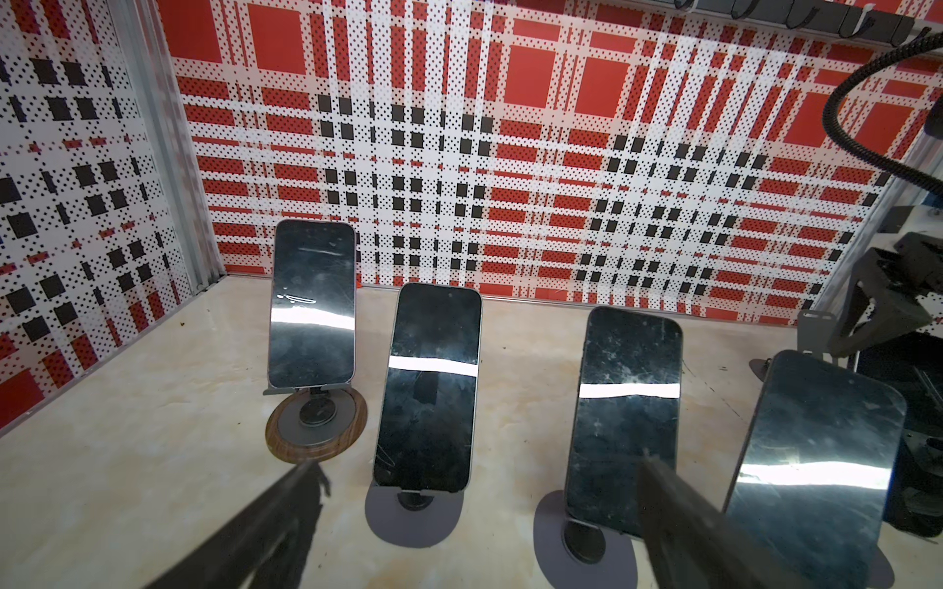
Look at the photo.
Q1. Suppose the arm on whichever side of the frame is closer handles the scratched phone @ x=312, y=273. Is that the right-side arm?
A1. No.

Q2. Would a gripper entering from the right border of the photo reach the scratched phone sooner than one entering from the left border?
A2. No.

